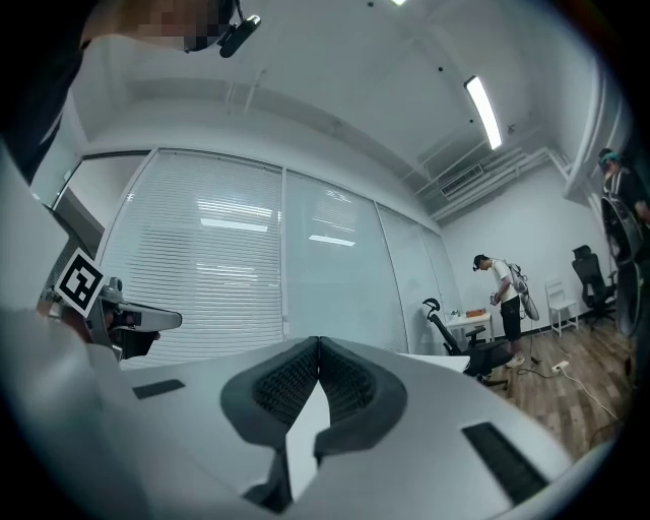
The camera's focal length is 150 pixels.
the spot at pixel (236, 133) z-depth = 104.8 cm
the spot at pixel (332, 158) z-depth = 159.4 cm
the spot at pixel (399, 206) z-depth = 202.1 cm
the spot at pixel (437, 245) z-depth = 240.8 cm
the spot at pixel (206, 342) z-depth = 57.8 cm
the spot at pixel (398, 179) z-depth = 250.0 cm
